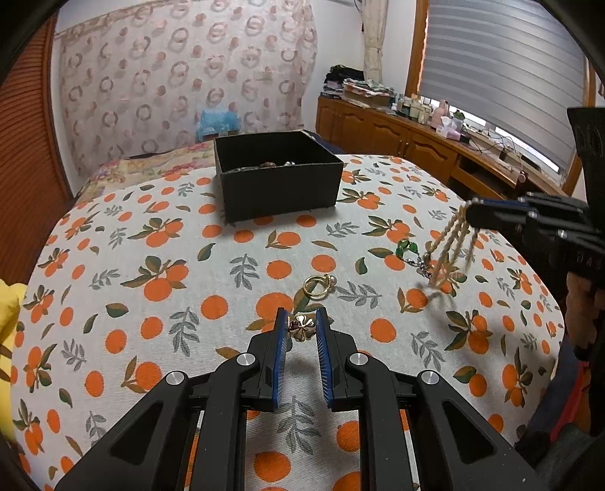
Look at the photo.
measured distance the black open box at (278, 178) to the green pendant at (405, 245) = 147 millimeters
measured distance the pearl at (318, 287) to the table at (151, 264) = 152 millimeters
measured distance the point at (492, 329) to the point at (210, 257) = 277 millimeters
